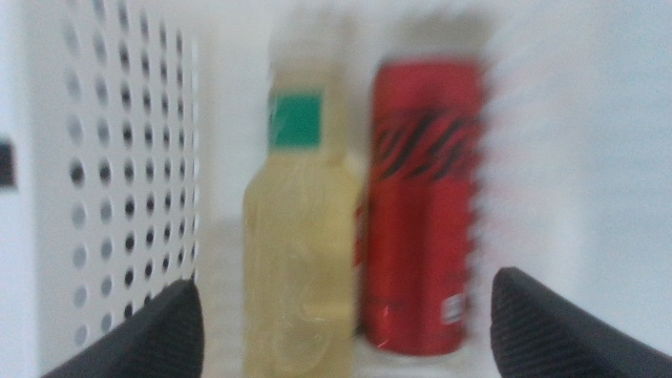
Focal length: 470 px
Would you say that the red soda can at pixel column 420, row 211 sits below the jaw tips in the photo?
no
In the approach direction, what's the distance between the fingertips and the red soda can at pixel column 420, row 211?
10.4 cm
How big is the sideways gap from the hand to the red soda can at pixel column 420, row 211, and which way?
3.6 cm to the right
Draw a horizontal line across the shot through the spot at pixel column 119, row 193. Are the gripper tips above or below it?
below
